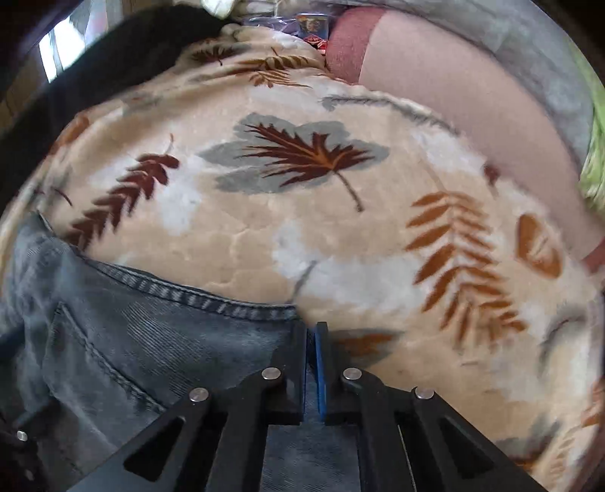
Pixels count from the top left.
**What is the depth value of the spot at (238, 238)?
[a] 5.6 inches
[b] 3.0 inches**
a

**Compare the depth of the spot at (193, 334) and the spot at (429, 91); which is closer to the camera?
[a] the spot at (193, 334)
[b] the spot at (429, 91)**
a

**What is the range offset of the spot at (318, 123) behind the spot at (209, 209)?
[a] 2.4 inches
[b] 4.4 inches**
a

